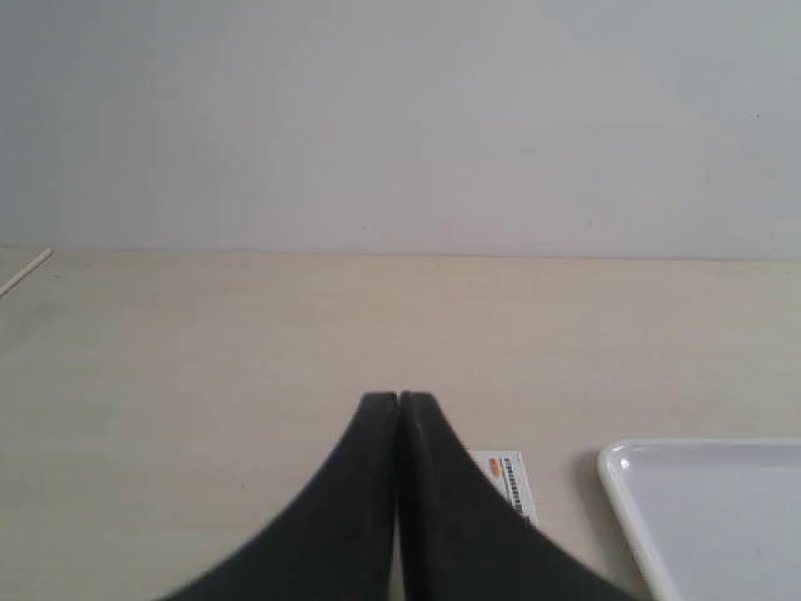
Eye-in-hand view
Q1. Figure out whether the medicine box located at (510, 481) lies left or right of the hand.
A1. right

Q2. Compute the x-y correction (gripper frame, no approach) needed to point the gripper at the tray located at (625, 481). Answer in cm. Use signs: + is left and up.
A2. (-14.2, -19.1)

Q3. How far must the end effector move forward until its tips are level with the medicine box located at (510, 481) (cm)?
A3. 22.0

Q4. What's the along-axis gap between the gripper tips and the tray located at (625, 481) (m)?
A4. 0.222

